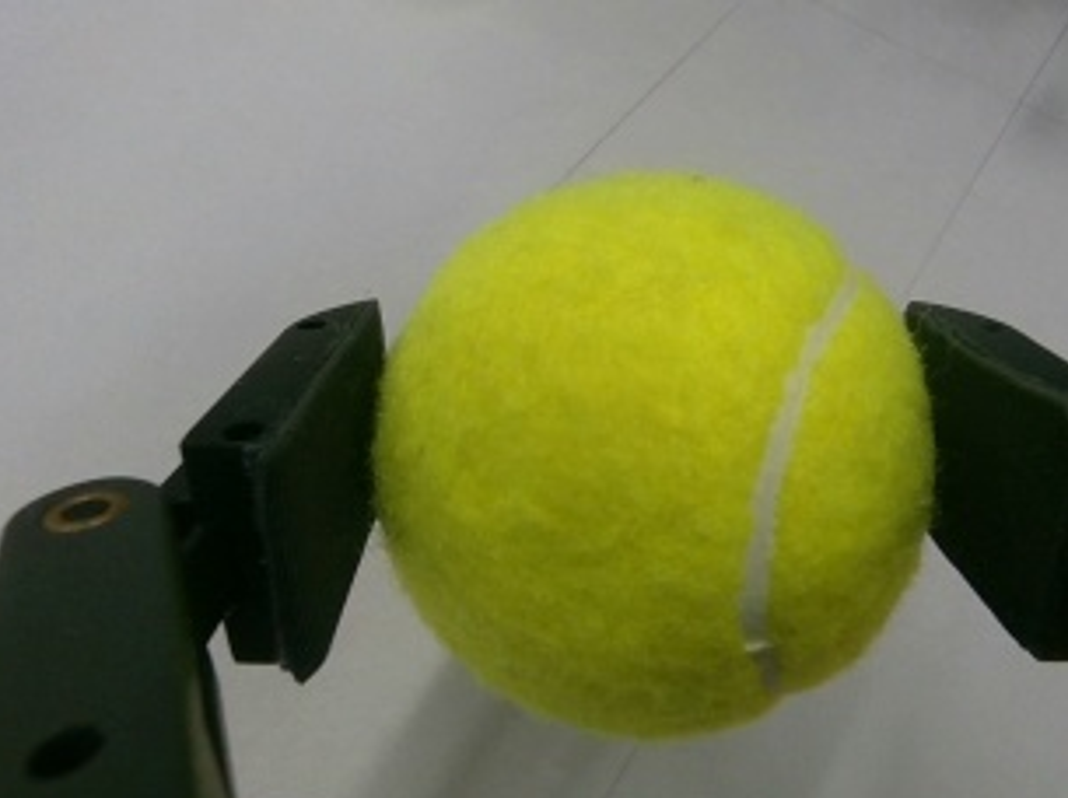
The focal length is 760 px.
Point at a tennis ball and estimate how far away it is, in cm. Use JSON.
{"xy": [656, 432], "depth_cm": 7.5}
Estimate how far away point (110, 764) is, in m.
0.048
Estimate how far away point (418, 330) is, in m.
0.092
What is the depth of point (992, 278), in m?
0.203
